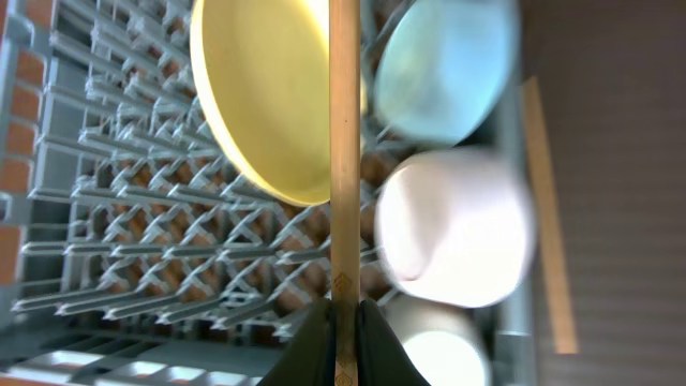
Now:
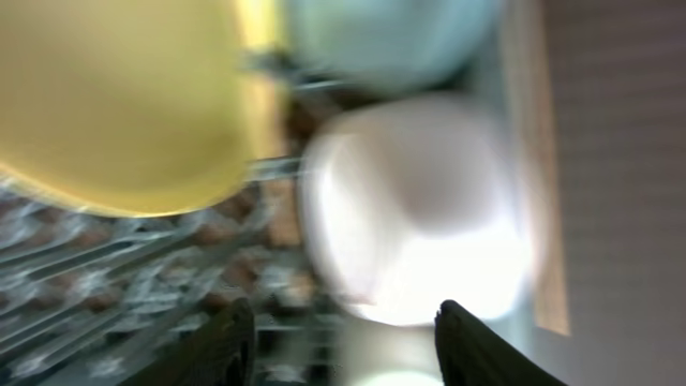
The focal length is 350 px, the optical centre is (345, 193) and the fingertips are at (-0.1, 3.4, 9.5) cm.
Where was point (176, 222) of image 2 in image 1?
[266, 236]
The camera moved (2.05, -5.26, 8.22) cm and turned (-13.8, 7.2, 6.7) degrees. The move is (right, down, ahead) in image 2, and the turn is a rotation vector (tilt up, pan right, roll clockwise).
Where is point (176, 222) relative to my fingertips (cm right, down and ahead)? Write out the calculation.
In image 1: (266, 236)
Lens distortion: small
Corrected for the turn = (266, 236) rotated by (13.8, -7.2, -6.7) degrees = (219, 163)
Parallax in y = 163 - 222 = -59 px
Pixels from centre = 163 - 193 = -30 px
Depth = (focal length * move down - pixels from centre * move ahead) / parallax = (350 * (-5.26) - (-30) * 8.22) / (-59) = (-1841 - (-246.6)) / (-59) = -1594.4 / (-59) = 27.0 cm
Right of the camera = (x - centre x) * depth / focal length = (176 - 345) * 27.0 / 350 = -13.0 cm
Down from the camera = (y - centre y) * depth / focal length = (222 - 193) * 27.0 / 350 = 2.2 cm
From the fingertips = (right, down, depth) - fingertips = (-13.0, 2.2, 27.0) - (-0.1, 3.4, 9.5) = (-12.9, -1.2, 17.5) cm
Between the fingers? no
